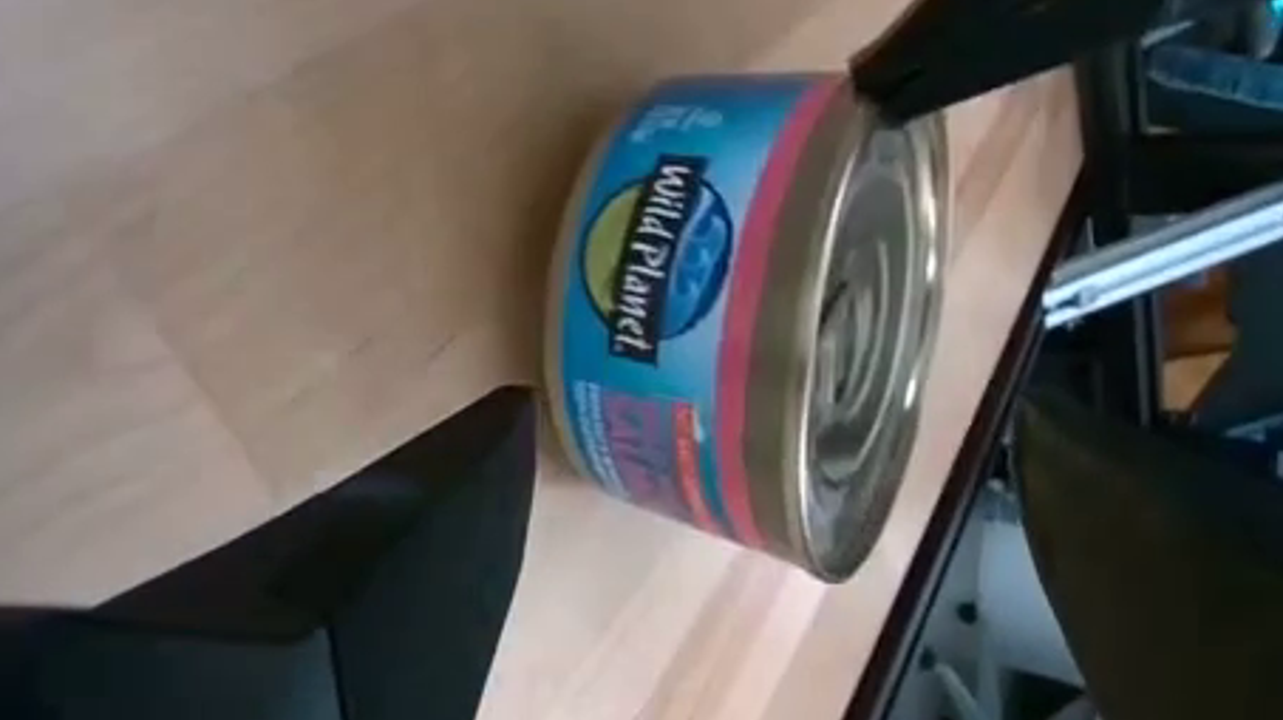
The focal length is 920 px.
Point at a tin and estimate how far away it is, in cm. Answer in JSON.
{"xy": [746, 296], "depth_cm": 12.6}
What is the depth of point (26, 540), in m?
0.097
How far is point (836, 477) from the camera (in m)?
0.140
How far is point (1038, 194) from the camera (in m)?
0.423
